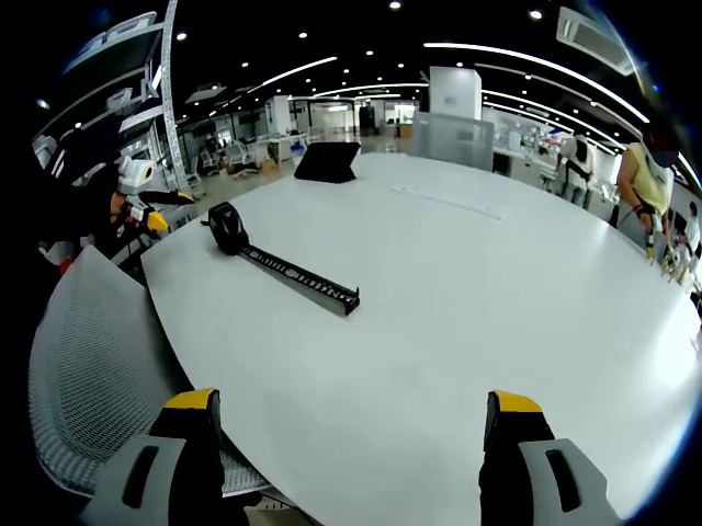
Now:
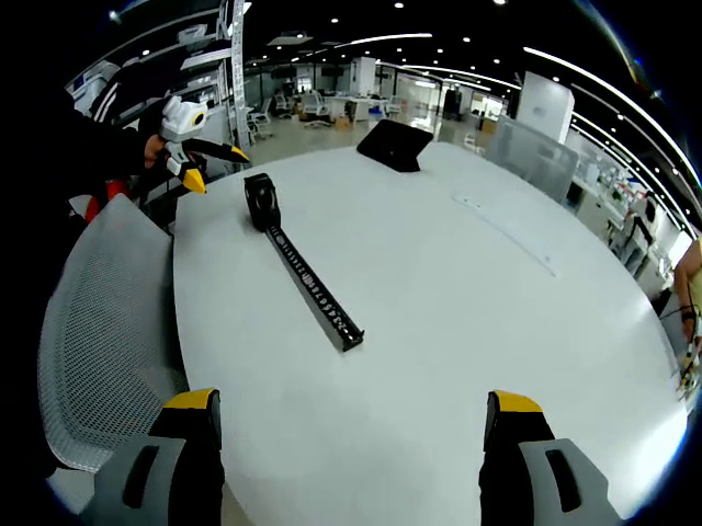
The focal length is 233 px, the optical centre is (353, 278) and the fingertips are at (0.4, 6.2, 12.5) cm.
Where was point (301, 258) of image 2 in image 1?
[279, 259]
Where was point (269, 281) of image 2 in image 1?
[254, 286]
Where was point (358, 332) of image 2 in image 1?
[353, 293]
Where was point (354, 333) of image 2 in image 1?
[350, 295]
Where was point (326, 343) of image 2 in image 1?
[327, 313]
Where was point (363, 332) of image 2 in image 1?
[357, 292]
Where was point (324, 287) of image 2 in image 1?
[308, 273]
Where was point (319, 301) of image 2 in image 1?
[309, 284]
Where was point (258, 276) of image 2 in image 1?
[242, 286]
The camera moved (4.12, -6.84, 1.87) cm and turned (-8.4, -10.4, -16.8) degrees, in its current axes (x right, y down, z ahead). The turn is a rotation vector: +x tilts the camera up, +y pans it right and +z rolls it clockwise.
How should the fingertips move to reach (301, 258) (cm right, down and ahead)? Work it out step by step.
In image 1: (279, 259)
Lens distortion: small
With the camera's turn undone = (279, 259) rotated by (8.4, 10.4, 16.8) degrees = (335, 211)
Parallax in y = 211 - 258 = -47 px
Pixels from centre = 211 - 278 = -67 px
Depth = (focal length * move down - pixels from centre * move ahead) / parallax = (233 * (-6.84) - (-67) * 1.87) / (-47) = (-1593.72 - (-125.29)) / (-47) = -1468.43 / (-47) = 31.2 cm
Right of the camera ~ -7.1 cm
Down from the camera ~ -2.7 cm
Offset = (right, down, depth) - fingertips = (-7.1, -2.7, 31.2) - (0.4, 6.2, 12.5) = (-7.5, -8.9, 18.7) cm
Between the fingers? no
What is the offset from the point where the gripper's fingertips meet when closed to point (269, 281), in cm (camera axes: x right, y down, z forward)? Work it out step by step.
In image 1: (254, 286)
Lens distortion: small
With the camera's turn undone = (254, 286) rotated by (8.4, 10.4, 16.8) degrees = (306, 231)
Parallax in y = 231 - 281 = -50 px
Pixels from centre = 231 - 278 = -47 px
Depth = (focal length * move down - pixels from centre * move ahead) / parallax = (233 * (-6.84) - (-47) * 1.87) / (-50) = (-1593.72 - (-87.89)) / (-50) = -1505.83 / (-50) = 30.1 cm
Right of the camera ~ -11.3 cm
Down from the camera ~ 0.4 cm
Offset = (right, down, depth) - fingertips = (-11.3, 0.4, 30.1) - (0.4, 6.2, 12.5) = (-11.7, -5.8, 17.6) cm
Between the fingers? no
